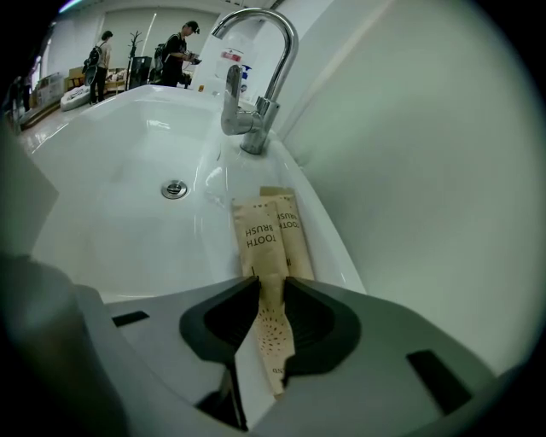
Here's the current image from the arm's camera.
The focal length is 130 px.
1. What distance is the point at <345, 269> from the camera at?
About 12.7 cm.
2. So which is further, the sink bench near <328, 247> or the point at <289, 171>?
The point at <289, 171>.
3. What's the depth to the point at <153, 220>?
About 21.0 cm.
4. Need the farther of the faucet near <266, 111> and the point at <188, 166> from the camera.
The point at <188, 166>.
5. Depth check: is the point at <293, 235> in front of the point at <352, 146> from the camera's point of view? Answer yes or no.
Yes.
